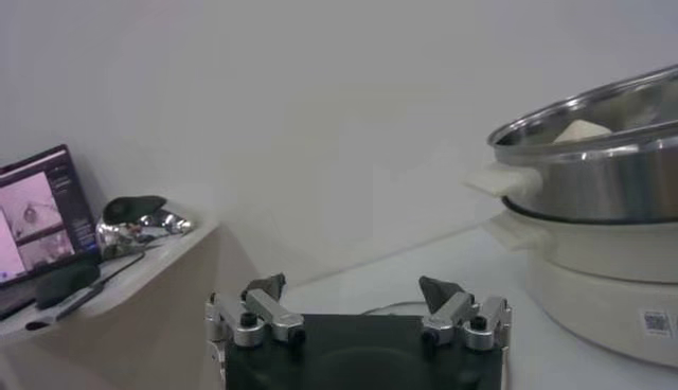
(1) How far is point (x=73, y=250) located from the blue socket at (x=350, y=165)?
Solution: Can't see any blue socket.
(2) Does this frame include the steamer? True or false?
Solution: True.
